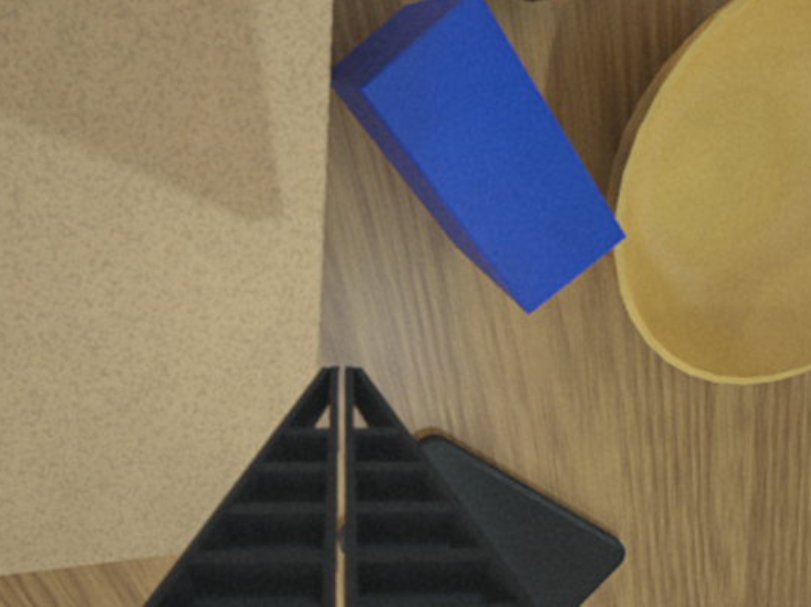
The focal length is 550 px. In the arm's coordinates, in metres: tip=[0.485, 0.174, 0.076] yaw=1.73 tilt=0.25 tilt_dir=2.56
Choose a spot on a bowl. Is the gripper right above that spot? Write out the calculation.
Bowl: pixel (808, 159)
Where the gripper would land: (318, 305)
Gap right in the picture ≈ 0.225 m
Gap up in the picture ≈ 0.020 m
Picture right, in the arm's axes = (cos(yaw), sin(yaw)) = (cos(1.73), sin(1.73)) = (-0.159, 0.987)
Picture up, in the arm's axes = (-sin(yaw), cos(yaw)) = (-0.987, -0.159)
Move = gap right × picture right + gap up × picture up = 0.225 × (-0.159, 0.987) + 0.020 × (-0.987, -0.159) = (-0.056, 0.219) m
Target = tip + move = (0.485, 0.174) + (-0.056, 0.219) = (0.429, 0.393) m
Distance to move = √((-0.056)² + 0.219²) = 0.226 m
Lined up (within 0.02 m)? 0.226 ≥ 0.02, so no
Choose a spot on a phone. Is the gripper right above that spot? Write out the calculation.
Phone: pixel (527, 528)
Where the gripper would land: (318, 305)
Gap right in the picture ≈ 0.113 m
Gap up in the picture ≈ -0.165 m
Picture right, in the arm's axes = (cos(yaw), sin(yaw)) = (cos(1.73), sin(1.73)) = (-0.159, 0.987)
Picture up, in the arm's axes = (-sin(yaw), cos(yaw)) = (-0.987, -0.159)
Move = gap right × picture right + gap up × picture up = 0.113 × (-0.159, 0.987) + (-0.165) × (-0.987, -0.159) = (0.145, 0.138) m
Target = tip + move = (0.485, 0.174) + (0.145, 0.138) = (0.630, 0.312) m
Distance to move = √(0.145² + 0.138²) = 0.200 m
Lined up (within 0.02 m)? 0.200 ≥ 0.02, so no
